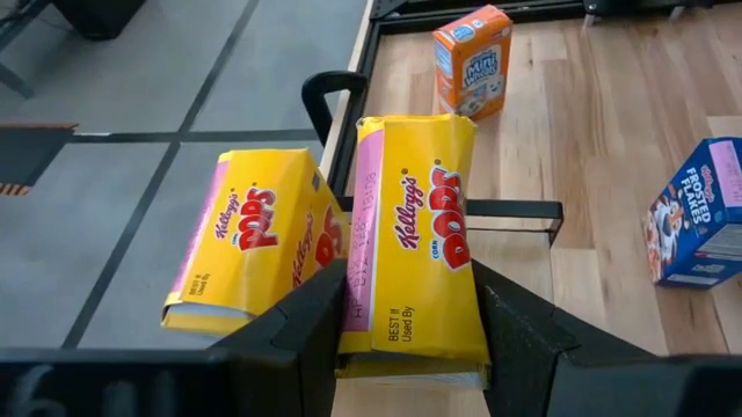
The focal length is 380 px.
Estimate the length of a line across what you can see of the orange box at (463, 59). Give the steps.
True size ≈ 8.5 cm
Opposite edges: (436, 58), (507, 63)
Size in pixels = √((507 - 436)² + (63 - 58)²) = 71 px
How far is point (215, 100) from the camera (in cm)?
213.1
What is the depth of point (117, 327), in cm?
146.2
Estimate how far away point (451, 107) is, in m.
0.46
